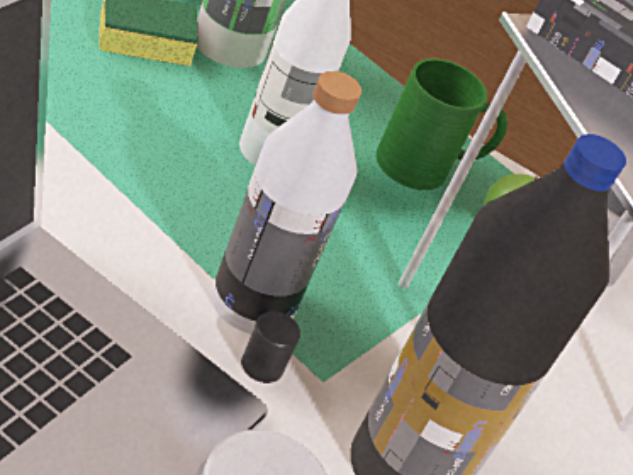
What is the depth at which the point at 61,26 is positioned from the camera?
3.622 feet

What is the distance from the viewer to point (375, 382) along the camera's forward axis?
909 millimetres

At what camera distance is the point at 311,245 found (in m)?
0.844

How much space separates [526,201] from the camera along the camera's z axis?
2.222ft

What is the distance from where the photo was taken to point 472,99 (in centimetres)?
107.9

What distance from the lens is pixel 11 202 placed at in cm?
85.3

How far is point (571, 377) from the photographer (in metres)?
0.979
